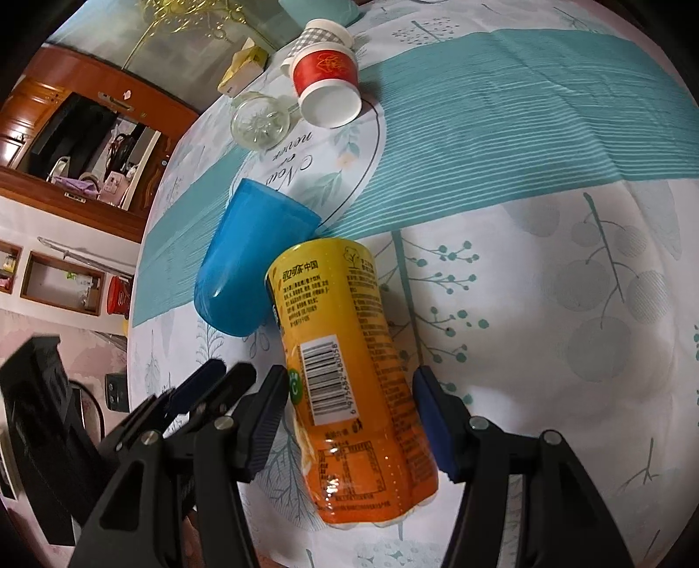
**Subtracting the camera distance of the orange juice bottle at (367,462) from that of the blue cup at (263,221), is the result negative or positive?**
Positive.

**If this photo were converted to a disparity image with closer points shown lighter, which would be darker, the orange juice bottle at (367,462) or the red paper cup at (328,77)?**
The red paper cup.

